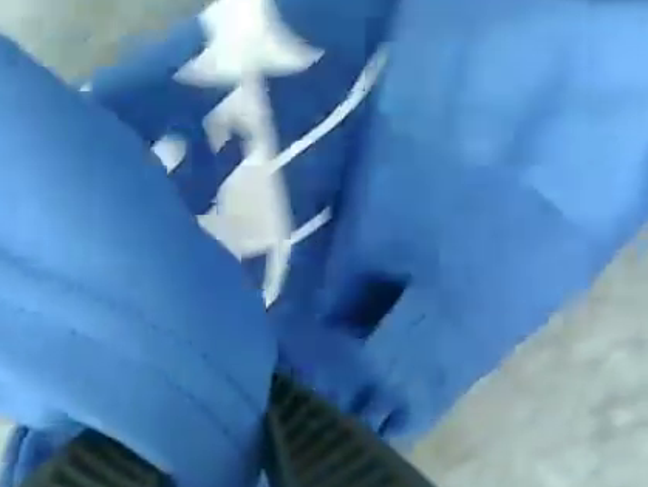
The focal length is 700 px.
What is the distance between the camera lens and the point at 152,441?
105 mm

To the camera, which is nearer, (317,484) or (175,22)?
(317,484)

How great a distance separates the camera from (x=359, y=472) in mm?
102

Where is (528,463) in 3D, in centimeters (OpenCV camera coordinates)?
(6.4, 6.9, 22.4)

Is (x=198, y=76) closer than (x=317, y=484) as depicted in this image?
No

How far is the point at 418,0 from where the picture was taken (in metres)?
0.183

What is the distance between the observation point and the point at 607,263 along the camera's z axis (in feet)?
0.702

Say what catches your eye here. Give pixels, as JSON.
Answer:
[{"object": "blue shirt", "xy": [82, 282]}]

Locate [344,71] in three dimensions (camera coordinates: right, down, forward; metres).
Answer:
(0.005, -0.045, 0.187)

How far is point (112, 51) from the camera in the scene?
0.197 m

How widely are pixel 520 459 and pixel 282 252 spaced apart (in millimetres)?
104

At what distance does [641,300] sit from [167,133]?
0.485ft

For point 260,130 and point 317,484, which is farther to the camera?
point 260,130

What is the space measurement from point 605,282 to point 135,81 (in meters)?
0.148

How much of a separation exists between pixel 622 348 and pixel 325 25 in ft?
0.431

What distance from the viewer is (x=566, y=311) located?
217 millimetres

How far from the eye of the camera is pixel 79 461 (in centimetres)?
10.0

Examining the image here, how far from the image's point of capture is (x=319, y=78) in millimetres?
186
